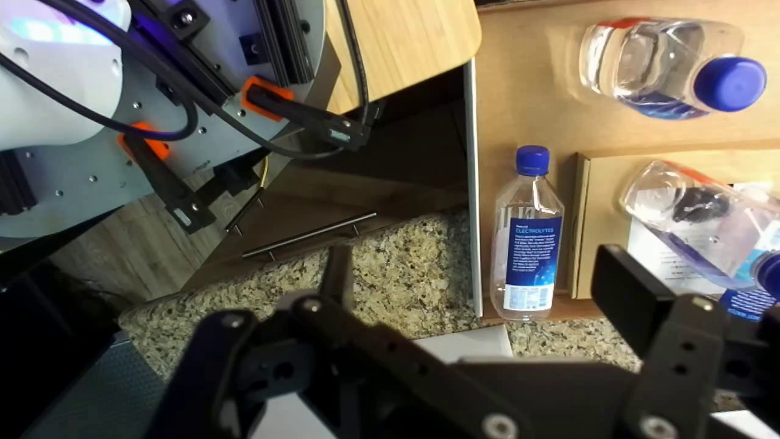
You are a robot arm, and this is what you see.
Give me the width of the bottle seen at column 529, row 206, please. (Unit: cm) Format: JSON
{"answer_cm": 6}
longest dimension the bottle seen at column 529, row 206
(Unit: cm) Format: JSON
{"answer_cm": 18}
how far apart the white label seen at column 524, row 297 and the bottle seen at column 529, row 206
(Unit: cm) Format: JSON
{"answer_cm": 10}
